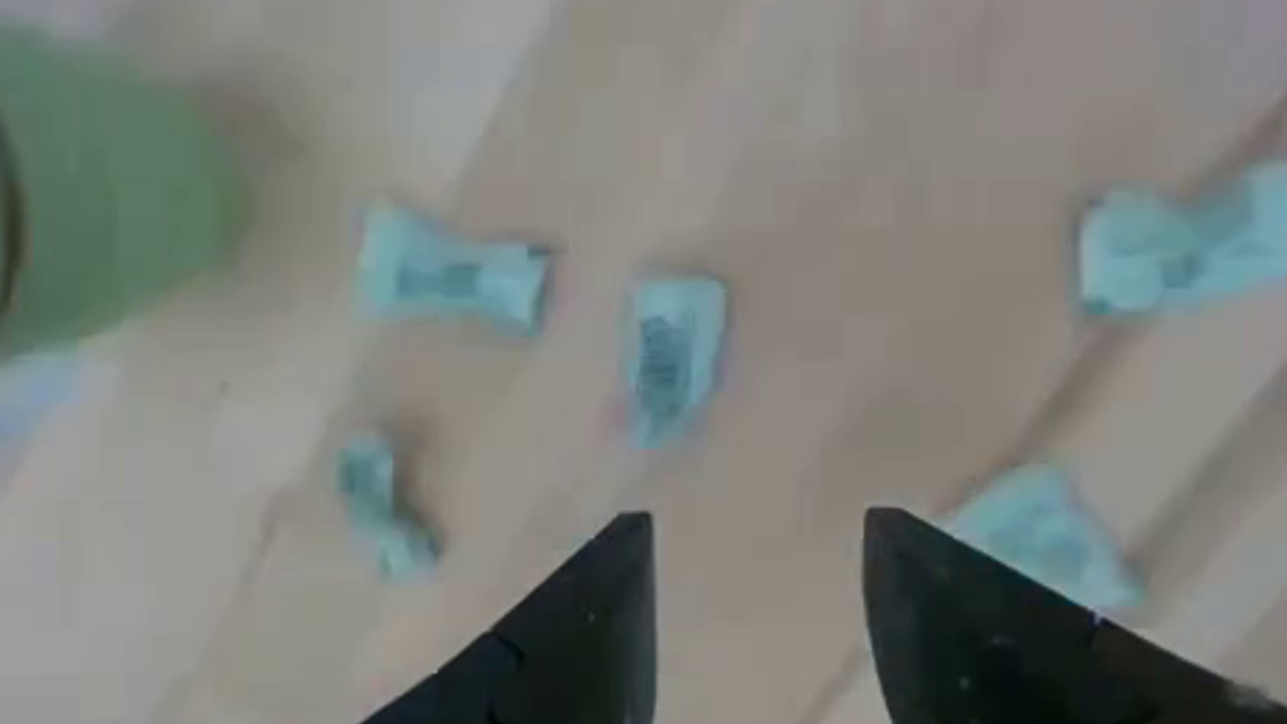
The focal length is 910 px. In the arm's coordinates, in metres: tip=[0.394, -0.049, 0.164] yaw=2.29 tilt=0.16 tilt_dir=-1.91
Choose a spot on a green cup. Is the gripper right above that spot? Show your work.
Green cup: at (4, 192)
Where the gripper would land: (750, 326)
Error right in the picture ~ -0.157 m
Error up in the picture ~ 0.042 m
Picture right, in the arm's axes = (cos(yaw), sin(yaw)) = (cos(2.29), sin(2.29)) = (-0.659, 0.752)
Picture up, in the arm's axes = (-sin(yaw), cos(yaw)) = (-0.752, -0.659)
Move = error right * picture right + error up * picture up = -0.157 * (-0.659, 0.752) + 0.042 * (-0.752, -0.659) = (0.072, -0.146) m
Goal = tip + move = (0.394, -0.049) + (0.072, -0.146) = (0.466, -0.195) m
Length of the move = sqrt(0.072**2 + (-0.146)**2) = 0.163 m
Lined up (within 0.02 m)? 0.163 >= 0.02, so no
